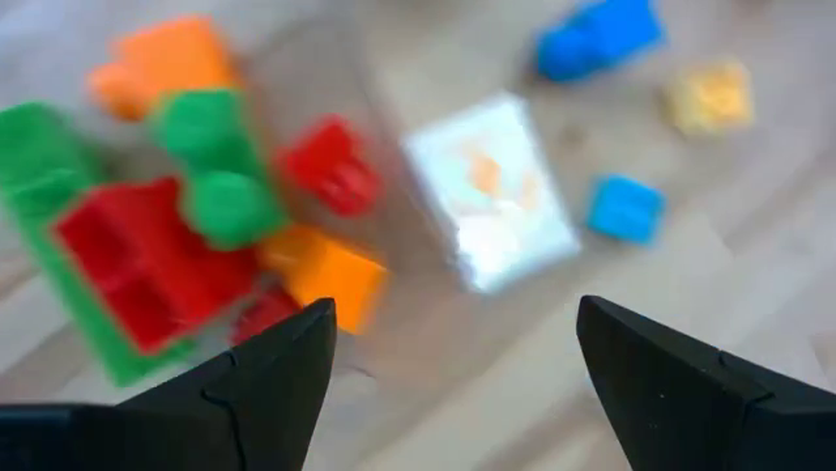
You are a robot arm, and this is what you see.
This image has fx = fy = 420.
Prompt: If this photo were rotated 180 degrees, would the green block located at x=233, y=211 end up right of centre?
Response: Yes.

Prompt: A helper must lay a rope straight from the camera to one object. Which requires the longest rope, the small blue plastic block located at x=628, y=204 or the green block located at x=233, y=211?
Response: The small blue plastic block.

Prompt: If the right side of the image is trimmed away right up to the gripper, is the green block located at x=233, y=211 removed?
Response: No.

